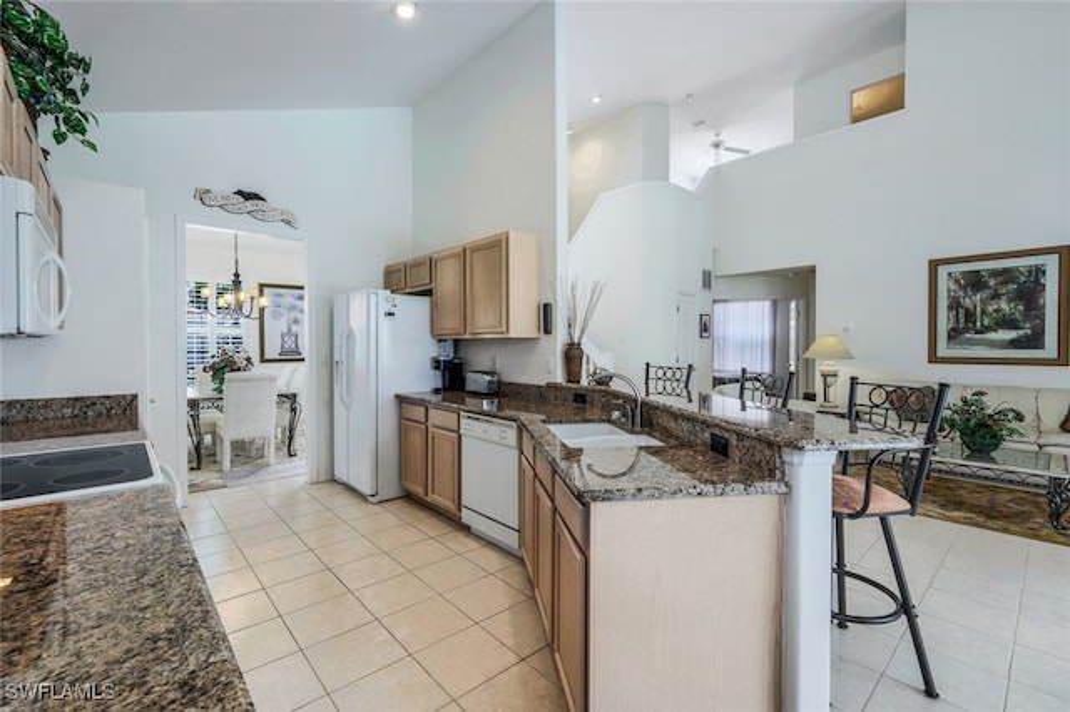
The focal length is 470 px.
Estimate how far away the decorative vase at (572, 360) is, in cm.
348.4
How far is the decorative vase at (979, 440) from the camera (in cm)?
347.1
